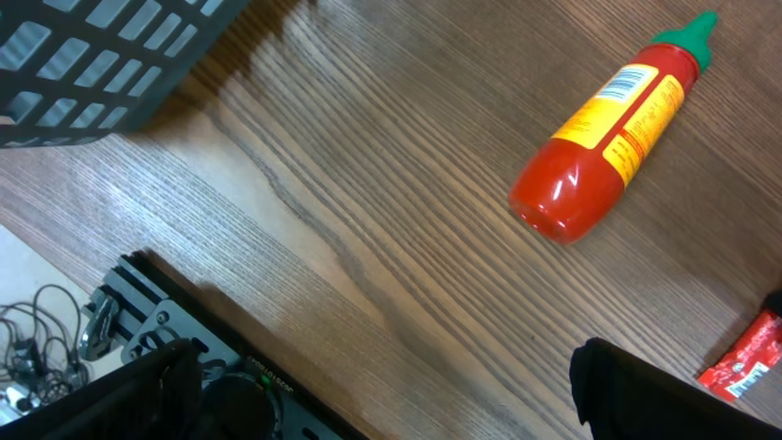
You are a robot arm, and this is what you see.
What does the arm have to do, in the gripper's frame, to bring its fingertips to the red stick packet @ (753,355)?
278 millimeters right, then 153 millimeters down, then 156 millimeters forward
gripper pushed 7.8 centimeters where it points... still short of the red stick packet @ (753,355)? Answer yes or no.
yes
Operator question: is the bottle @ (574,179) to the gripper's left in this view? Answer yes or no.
no
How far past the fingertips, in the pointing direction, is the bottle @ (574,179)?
167 millimeters
